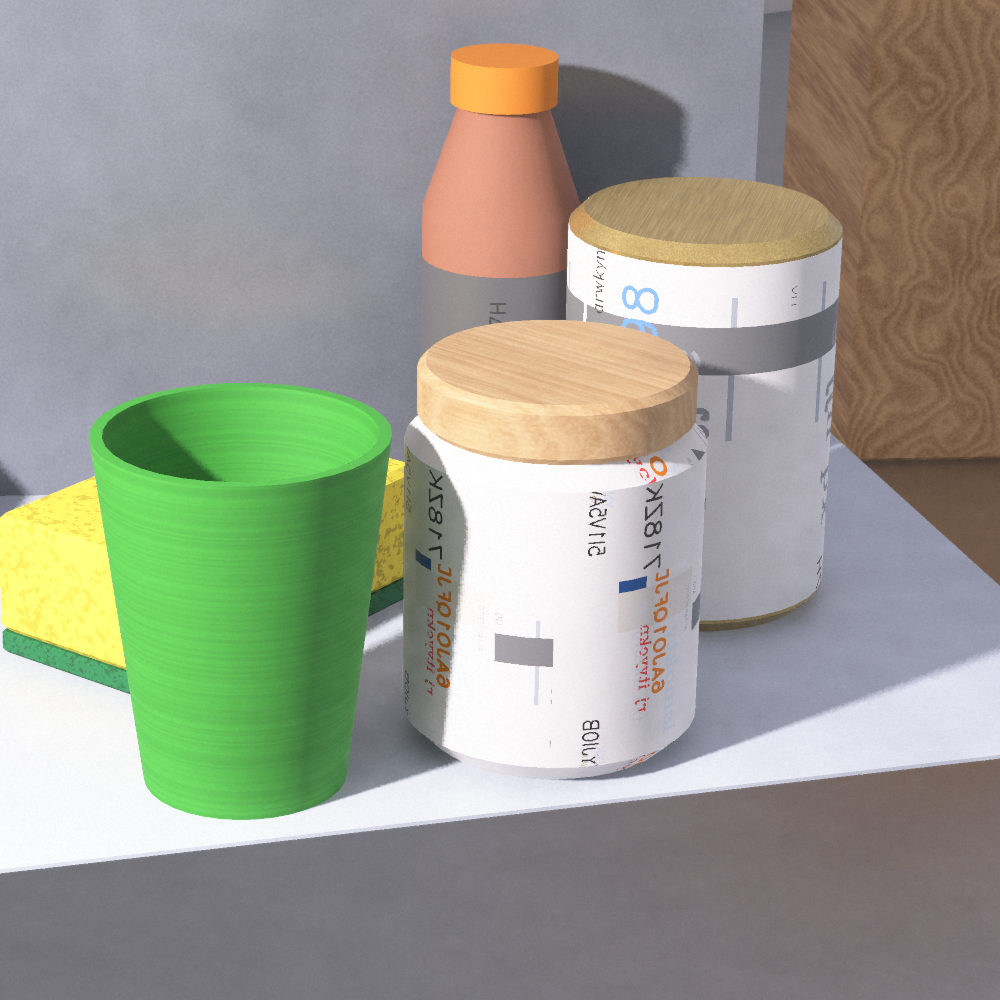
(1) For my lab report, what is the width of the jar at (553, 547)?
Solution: About 7.3 cm.
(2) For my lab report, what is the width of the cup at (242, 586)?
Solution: About 6.0 cm.
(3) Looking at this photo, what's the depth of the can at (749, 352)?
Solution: About 81.1 cm.
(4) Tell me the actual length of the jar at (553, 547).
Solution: About 11.5 cm.
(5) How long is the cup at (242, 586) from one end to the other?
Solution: About 10.7 cm.
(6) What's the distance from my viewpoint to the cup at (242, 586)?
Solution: About 70.4 cm.
